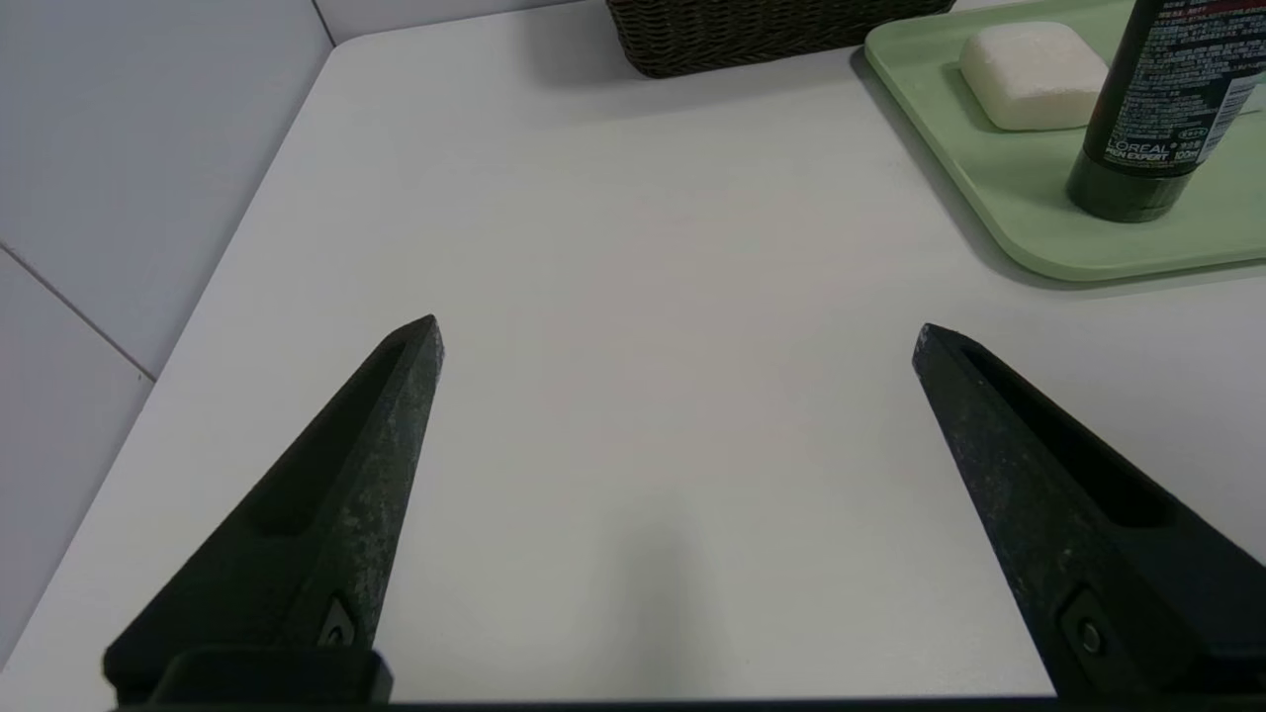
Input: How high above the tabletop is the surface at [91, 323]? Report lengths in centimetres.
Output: about 4.1 cm
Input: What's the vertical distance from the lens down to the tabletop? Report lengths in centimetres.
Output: about 22.1 cm
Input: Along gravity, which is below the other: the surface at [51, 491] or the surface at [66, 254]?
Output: the surface at [51, 491]
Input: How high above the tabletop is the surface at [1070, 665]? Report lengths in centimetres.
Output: about 12.9 cm
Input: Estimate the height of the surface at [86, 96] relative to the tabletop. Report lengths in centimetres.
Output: about 10.4 cm
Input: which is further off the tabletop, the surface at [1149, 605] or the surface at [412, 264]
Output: the surface at [1149, 605]
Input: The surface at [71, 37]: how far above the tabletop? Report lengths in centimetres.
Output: about 12.4 cm
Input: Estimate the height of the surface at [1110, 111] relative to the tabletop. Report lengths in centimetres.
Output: about 5.3 cm
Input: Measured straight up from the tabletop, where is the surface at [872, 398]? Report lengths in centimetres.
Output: about 0.0 cm
